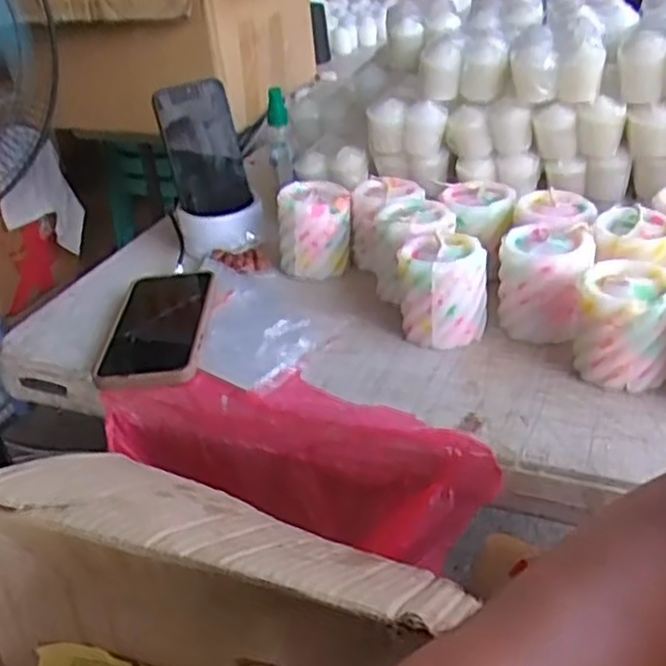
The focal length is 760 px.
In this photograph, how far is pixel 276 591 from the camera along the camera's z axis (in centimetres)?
38.0

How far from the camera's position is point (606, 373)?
538 millimetres

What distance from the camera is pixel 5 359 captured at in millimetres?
677

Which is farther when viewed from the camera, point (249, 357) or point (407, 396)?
point (249, 357)

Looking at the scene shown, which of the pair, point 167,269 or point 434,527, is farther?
point 167,269

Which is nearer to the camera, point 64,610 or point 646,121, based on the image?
point 64,610

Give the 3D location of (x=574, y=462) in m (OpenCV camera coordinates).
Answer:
(0.152, 0.082, 0.482)

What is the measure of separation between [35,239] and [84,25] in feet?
2.624

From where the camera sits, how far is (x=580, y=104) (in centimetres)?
64.3

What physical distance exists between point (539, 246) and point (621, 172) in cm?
14.3

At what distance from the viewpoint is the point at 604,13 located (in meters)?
0.736

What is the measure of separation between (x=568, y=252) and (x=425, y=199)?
15.5 centimetres

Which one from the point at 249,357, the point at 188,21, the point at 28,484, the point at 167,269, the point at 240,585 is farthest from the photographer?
the point at 188,21

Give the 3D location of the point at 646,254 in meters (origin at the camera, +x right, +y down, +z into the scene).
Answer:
(0.224, -0.056, 0.551)

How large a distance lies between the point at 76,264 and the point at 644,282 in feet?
5.093

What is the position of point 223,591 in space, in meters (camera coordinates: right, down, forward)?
(-0.057, 0.134, 0.397)

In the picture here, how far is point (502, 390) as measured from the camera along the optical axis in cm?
55.0

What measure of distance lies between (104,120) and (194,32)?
30.0 centimetres

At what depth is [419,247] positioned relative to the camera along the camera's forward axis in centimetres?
58.1

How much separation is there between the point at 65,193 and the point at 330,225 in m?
1.220

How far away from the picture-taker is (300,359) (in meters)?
0.601

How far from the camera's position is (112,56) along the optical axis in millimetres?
1105

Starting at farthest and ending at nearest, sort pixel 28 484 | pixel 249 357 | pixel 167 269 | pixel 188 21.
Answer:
pixel 188 21
pixel 167 269
pixel 249 357
pixel 28 484
